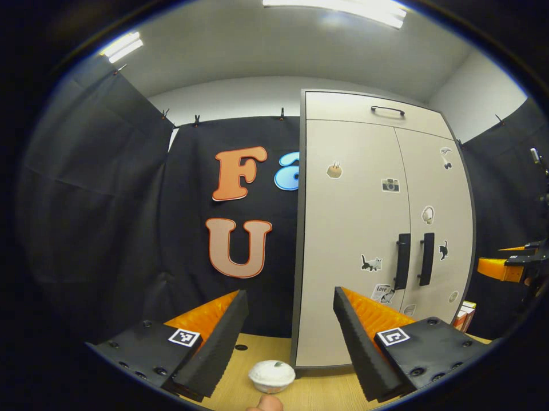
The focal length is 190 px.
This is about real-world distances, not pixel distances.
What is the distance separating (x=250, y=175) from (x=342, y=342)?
0.88m

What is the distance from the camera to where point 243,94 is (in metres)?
1.63

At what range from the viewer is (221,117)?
43.03 inches

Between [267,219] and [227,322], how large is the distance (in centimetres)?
76.5

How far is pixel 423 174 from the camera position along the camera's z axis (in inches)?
14.16

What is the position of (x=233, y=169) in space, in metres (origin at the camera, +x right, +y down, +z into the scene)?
(-0.218, -0.213, 0.932)

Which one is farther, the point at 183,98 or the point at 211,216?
the point at 183,98

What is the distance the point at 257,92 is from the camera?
5.353 ft

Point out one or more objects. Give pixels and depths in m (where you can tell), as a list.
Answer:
- wooden floor (318, 388)
- small white bowl (271, 375)
- cabinet (375, 229): 0.362 m

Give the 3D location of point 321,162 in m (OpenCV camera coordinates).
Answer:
(0.111, -0.116, 0.416)

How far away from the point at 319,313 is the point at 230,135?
1.06 metres

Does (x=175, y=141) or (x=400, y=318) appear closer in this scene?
(x=400, y=318)

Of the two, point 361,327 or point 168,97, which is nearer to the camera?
point 361,327

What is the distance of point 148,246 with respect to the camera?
727 mm

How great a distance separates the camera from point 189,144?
39.15 inches

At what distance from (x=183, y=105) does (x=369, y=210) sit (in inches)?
90.48

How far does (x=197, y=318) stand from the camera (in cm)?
9.0

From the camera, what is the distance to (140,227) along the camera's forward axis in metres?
0.70
